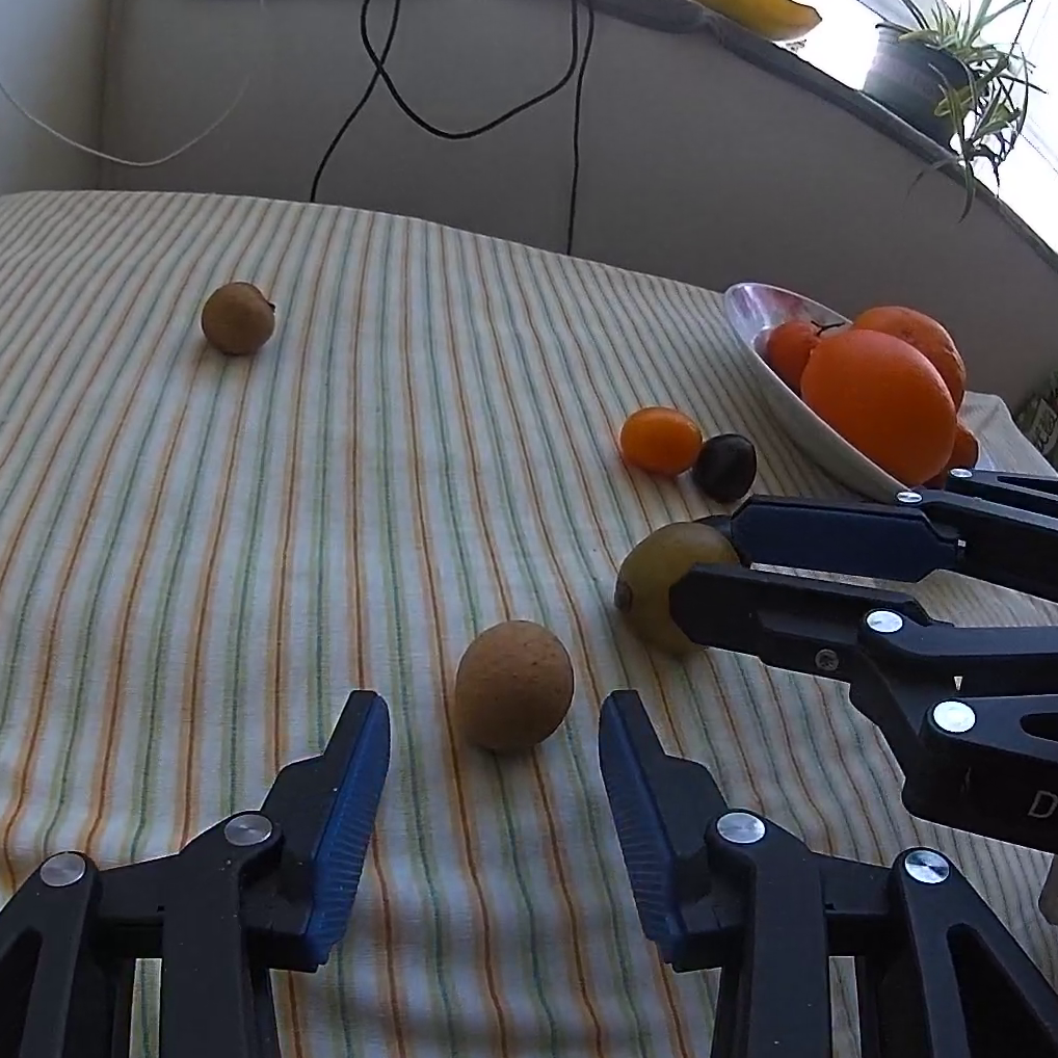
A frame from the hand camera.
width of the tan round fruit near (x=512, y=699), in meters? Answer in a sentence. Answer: The real-world width of the tan round fruit near (x=512, y=699) is close to 0.025 m.
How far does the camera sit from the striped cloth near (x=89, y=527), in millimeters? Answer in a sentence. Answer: From the lens, the striped cloth near (x=89, y=527) is about 141 mm away.
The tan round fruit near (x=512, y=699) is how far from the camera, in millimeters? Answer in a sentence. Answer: The distance between the lens and the tan round fruit near (x=512, y=699) is 125 mm.
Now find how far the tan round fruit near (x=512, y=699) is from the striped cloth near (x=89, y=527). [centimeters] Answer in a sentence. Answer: The segment joining the striped cloth near (x=89, y=527) and the tan round fruit near (x=512, y=699) has a length of 11.5 cm.
